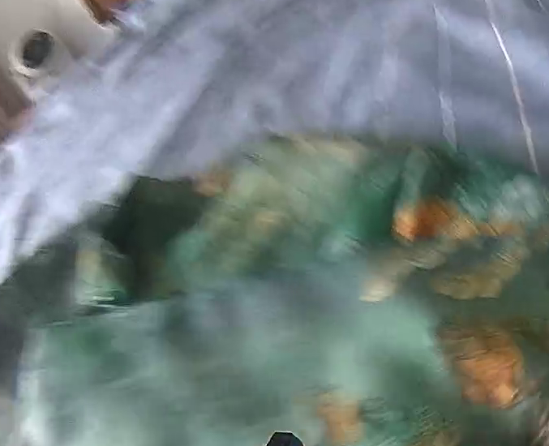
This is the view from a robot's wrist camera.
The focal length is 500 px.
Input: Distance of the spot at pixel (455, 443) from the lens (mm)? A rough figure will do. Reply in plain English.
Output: The camera is separated from the spot at pixel (455, 443) by 121 millimeters.
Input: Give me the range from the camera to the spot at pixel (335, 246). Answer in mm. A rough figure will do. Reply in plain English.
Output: The image puts the spot at pixel (335, 246) at a depth of 234 millimeters.
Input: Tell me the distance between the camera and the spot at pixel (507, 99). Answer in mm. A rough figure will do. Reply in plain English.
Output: The depth of the spot at pixel (507, 99) is 300 millimeters.
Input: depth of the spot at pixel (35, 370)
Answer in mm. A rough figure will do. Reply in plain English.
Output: Along the camera's viewing axis, the spot at pixel (35, 370) is 264 millimeters out.
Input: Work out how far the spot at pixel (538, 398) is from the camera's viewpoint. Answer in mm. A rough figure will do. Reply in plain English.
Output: Measured from the camera, the spot at pixel (538, 398) is 116 millimeters away.
